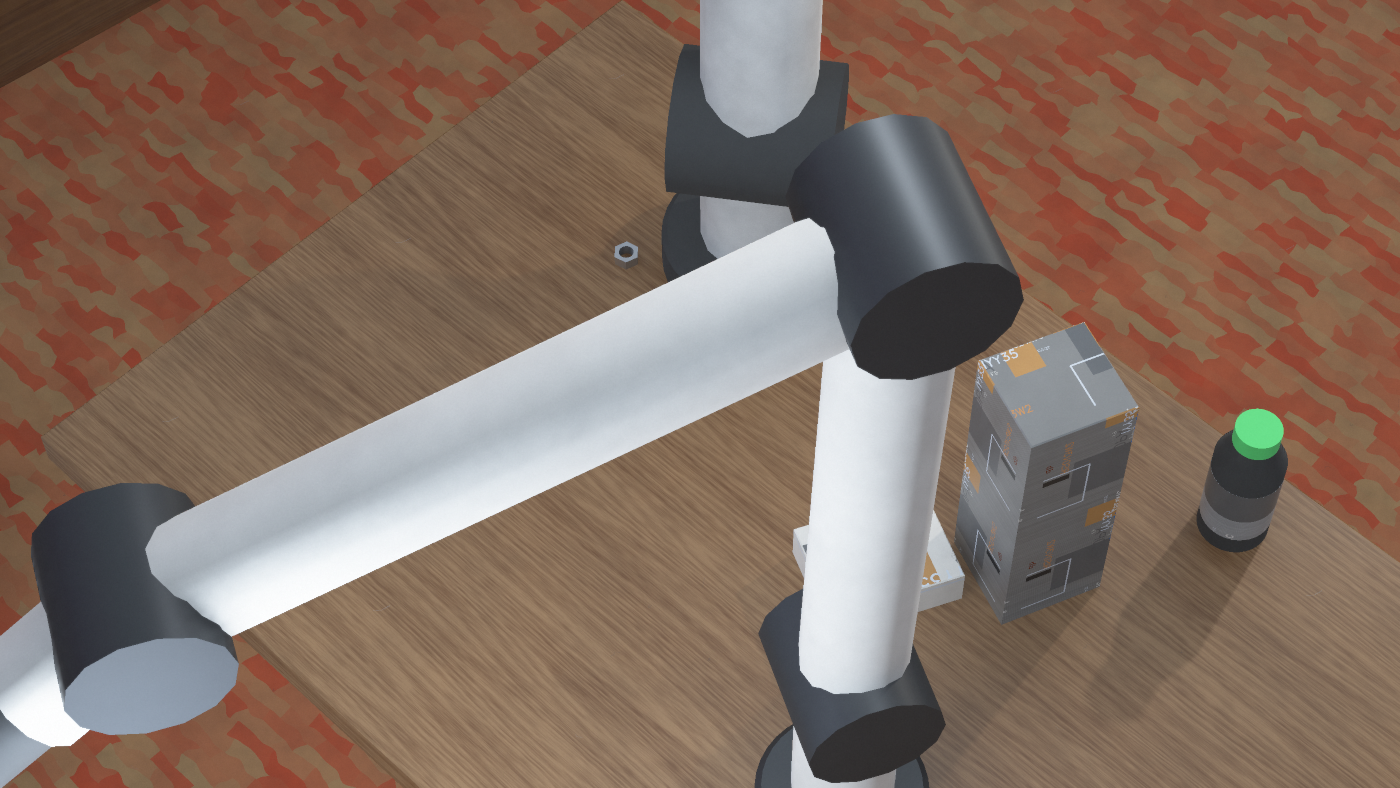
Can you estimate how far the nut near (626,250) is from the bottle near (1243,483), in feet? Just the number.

1.5

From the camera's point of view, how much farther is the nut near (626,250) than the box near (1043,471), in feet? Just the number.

1.0

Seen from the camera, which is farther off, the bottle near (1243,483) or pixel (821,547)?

bottle near (1243,483)

